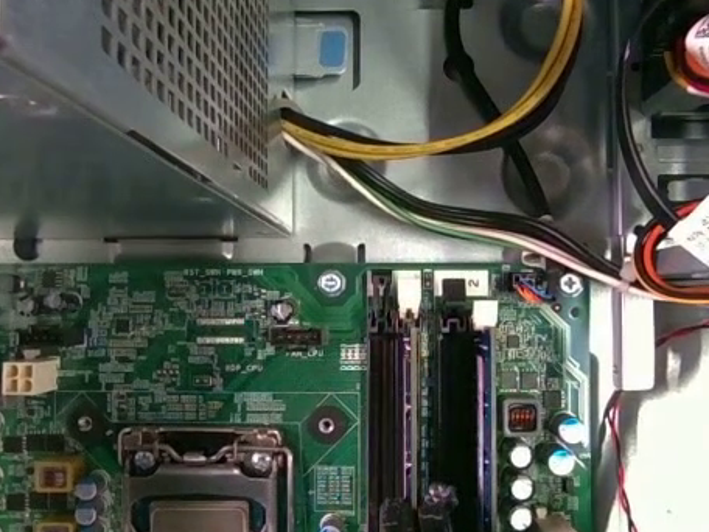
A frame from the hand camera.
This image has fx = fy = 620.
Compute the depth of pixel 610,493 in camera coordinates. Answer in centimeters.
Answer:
The camera is 19.0 cm from pixel 610,493.
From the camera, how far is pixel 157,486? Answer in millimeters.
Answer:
I'd estimate 185 mm.
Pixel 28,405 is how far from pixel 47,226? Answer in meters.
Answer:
Estimated: 0.061 m.
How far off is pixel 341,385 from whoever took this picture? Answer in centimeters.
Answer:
I'd estimate 18.8 cm.
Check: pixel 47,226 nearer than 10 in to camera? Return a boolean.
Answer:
true
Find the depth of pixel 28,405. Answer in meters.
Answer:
Pixel 28,405 sits about 0.194 m away.
